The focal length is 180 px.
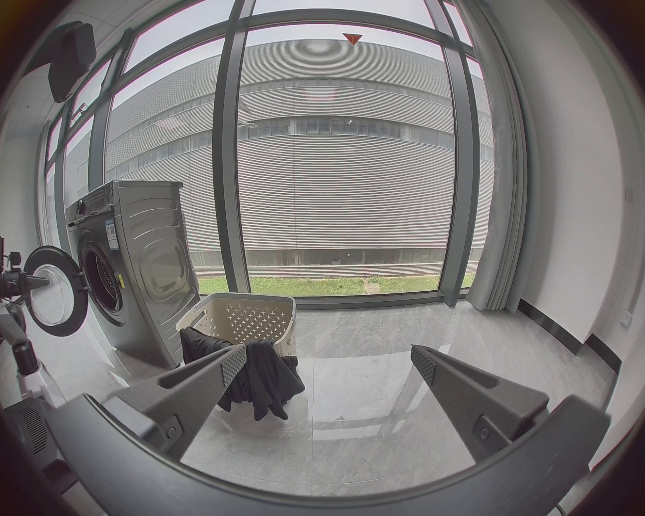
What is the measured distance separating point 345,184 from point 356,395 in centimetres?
103.9

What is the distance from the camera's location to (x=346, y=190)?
0.99 metres

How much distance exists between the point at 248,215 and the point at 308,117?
678 millimetres

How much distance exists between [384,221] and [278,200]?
658 mm

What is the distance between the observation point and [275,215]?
102.3 centimetres

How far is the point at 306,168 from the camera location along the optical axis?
94.0 centimetres

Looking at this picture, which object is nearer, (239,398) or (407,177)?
(239,398)

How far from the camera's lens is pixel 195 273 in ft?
2.75

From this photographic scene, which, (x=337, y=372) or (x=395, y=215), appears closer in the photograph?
(x=337, y=372)

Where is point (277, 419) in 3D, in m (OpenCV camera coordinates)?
(-0.158, 0.567, 0.476)

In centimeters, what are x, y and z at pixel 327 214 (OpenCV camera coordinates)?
(3.0, -25.9, 103.0)

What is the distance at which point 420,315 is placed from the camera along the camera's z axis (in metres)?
1.03

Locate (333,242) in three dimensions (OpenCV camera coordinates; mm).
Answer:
(67, -95, 1085)

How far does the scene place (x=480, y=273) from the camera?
95.0 cm

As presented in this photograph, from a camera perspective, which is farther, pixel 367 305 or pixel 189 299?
pixel 367 305

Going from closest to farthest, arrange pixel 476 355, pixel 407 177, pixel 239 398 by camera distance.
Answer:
pixel 239 398
pixel 476 355
pixel 407 177

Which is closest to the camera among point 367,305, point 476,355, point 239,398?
point 239,398

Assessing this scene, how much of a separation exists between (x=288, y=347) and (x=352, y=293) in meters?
0.79

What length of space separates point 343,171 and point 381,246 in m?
0.52

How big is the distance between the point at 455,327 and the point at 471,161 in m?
1.02

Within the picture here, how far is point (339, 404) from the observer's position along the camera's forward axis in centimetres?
53.8

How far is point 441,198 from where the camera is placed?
1006 mm

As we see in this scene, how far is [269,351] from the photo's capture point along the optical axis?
39.7cm
